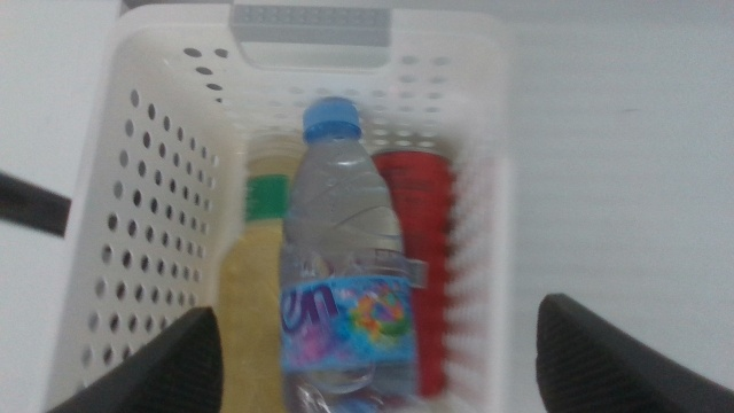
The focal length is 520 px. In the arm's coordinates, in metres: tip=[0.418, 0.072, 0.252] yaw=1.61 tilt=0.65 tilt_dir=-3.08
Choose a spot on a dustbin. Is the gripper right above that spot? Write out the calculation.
Dustbin: pixel (137, 207)
Spot straight below the gripper: (385, 350)
Offset right in the image ≈ -0.118 m
Offset up in the image ≈ 0.071 m
Image right, in the arm's axes = (cos(yaw), sin(yaw)) = (cos(1.61), sin(1.61)) = (-0.039, 0.999)
Image up, in the arm's axes = (-sin(yaw), cos(yaw)) = (-0.999, -0.039)
Move = offset right × image right + offset up × image up = -0.118 × (-0.039, 0.999) + 0.071 × (-0.999, -0.039) = (-0.066, -0.121) m
Goal = tip + move = (0.418, 0.072) + (-0.066, -0.121) = (0.352, -0.049) m
Distance to move = √((-0.066)² + (-0.121)²) = 0.138 m
Lined up (within 0.02 m)? 0.138 ≥ 0.02, so no
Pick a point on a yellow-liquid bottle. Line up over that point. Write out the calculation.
Yellow-liquid bottle: pixel (255, 286)
Spot straight below the gripper: (385, 350)
Offset right in the image ≈ -0.074 m
Offset up in the image ≈ 0.039 m
Image right, in the arm's axes = (cos(yaw), sin(yaw)) = (cos(1.61), sin(1.61)) = (-0.039, 0.999)
Image up, in the arm's axes = (-sin(yaw), cos(yaw)) = (-0.999, -0.039)
Move = offset right × image right + offset up × image up = -0.074 × (-0.039, 0.999) + 0.039 × (-0.999, -0.039) = (-0.036, -0.075) m
Goal = tip + move = (0.418, 0.072) + (-0.036, -0.075) = (0.382, -0.003) m
Distance to move = √((-0.036)² + (-0.075)²) = 0.083 m
Lined up before the move (within 0.02 m)? 0.083 ≥ 0.02, so no
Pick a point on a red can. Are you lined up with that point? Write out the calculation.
Red can: pixel (419, 230)
Spot straight below the gripper: (385, 350)
Offset right in the image ≈ 0.022 m
Offset up in the image ≈ 0.066 m
Image right, in the arm's axes = (cos(yaw), sin(yaw)) = (cos(1.61), sin(1.61)) = (-0.039, 0.999)
Image up, in the arm's axes = (-sin(yaw), cos(yaw)) = (-0.999, -0.039)
Move = offset right × image right + offset up × image up = 0.022 × (-0.039, 0.999) + 0.066 × (-0.999, -0.039) = (-0.067, 0.019) m
Goal = tip + move = (0.418, 0.072) + (-0.067, 0.019) = (0.351, 0.091) m
Distance to move = √((-0.067)² + 0.019²) = 0.070 m
Lined up (within 0.02 m)? 0.070 ≥ 0.02, so no
